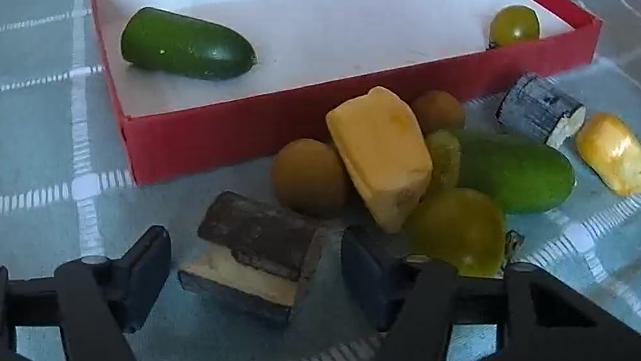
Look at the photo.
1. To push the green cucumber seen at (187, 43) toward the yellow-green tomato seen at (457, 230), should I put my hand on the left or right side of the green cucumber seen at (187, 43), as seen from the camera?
left
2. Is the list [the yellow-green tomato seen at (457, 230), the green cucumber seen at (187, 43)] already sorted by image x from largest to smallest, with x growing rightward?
yes
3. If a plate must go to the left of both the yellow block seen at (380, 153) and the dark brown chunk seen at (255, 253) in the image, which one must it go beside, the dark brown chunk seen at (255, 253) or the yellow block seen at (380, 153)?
the dark brown chunk
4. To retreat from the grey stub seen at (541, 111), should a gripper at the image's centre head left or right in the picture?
left
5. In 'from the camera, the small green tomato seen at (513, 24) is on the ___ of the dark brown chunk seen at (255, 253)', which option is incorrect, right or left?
left
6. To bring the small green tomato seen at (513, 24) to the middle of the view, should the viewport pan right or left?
right
